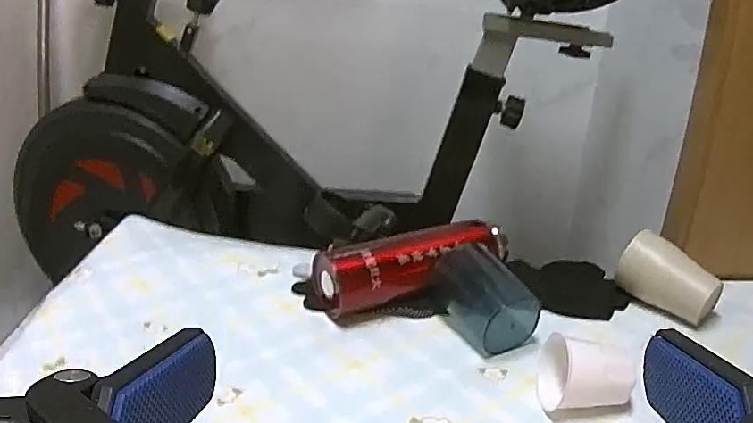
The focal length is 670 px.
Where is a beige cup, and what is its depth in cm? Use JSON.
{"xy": [670, 276], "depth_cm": 62.8}
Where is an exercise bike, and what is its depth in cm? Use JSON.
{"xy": [226, 146], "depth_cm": 105.6}
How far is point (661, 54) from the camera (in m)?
0.88
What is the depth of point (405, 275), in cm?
60.9
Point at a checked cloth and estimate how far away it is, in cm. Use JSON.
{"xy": [280, 360], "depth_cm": 53.6}
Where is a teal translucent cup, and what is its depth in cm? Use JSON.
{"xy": [491, 302], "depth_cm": 56.3}
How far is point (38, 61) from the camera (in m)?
1.18
